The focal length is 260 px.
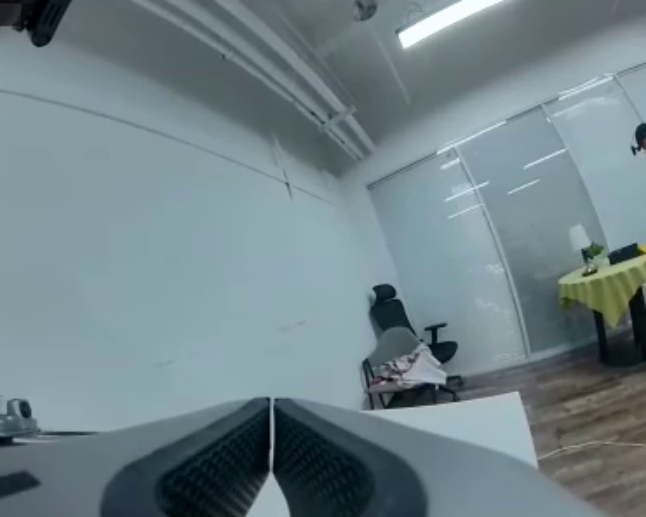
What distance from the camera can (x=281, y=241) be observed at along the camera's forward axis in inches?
64.44

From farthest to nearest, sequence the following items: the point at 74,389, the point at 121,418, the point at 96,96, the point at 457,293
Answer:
the point at 457,293, the point at 96,96, the point at 121,418, the point at 74,389

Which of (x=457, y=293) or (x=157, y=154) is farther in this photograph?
(x=457, y=293)

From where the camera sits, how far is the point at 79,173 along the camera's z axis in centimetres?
67.7

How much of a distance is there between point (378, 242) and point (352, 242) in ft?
1.157

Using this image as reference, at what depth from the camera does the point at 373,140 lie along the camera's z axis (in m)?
2.950

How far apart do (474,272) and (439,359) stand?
0.917 m

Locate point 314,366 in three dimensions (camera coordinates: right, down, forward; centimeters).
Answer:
(-4.0, 64.4, 150.5)

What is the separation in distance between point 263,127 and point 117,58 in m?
1.194

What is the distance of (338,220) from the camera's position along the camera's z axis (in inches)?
103.00

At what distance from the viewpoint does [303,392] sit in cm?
134.9

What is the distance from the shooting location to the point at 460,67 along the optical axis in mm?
2448

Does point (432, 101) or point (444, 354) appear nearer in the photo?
point (444, 354)

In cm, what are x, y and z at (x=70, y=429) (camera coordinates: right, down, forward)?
(-67.4, 48.3, 44.0)

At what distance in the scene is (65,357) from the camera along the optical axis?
0.502 meters

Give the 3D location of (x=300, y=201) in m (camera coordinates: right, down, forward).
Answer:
(-0.172, -0.454, 2.043)

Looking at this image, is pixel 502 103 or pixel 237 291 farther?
pixel 502 103

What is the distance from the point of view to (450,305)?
2.575 m

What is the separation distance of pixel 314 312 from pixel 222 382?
32.71 inches

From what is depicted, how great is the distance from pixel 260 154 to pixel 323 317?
1.244m

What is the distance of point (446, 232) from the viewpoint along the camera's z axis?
2611mm

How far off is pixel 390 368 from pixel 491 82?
2.993 metres

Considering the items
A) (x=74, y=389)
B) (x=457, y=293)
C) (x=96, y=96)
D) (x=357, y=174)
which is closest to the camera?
(x=74, y=389)
